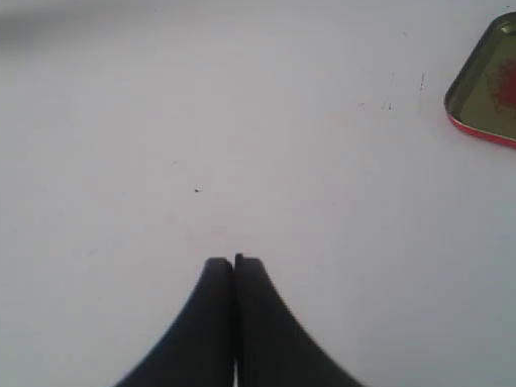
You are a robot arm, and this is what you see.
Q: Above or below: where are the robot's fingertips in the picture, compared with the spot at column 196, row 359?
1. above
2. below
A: 1
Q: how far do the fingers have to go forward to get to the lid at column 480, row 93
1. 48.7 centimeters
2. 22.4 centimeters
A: 2
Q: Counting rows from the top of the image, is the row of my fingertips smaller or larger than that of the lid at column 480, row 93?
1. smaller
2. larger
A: 2
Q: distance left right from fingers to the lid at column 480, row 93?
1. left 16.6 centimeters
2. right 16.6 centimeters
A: 2
